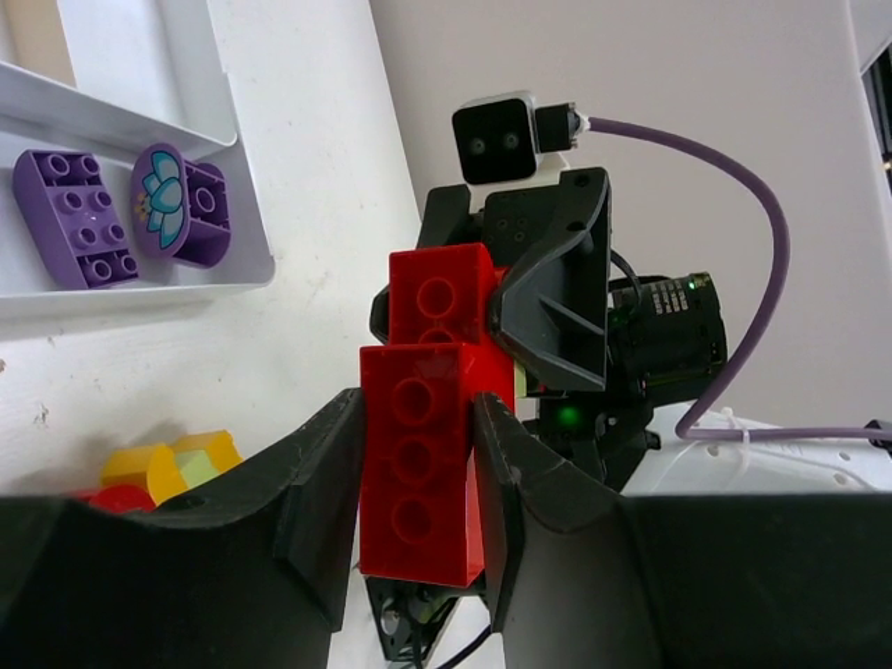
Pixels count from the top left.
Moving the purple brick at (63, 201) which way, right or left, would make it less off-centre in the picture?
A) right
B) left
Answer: A) right
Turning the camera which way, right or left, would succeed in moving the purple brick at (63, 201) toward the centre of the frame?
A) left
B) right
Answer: A) left
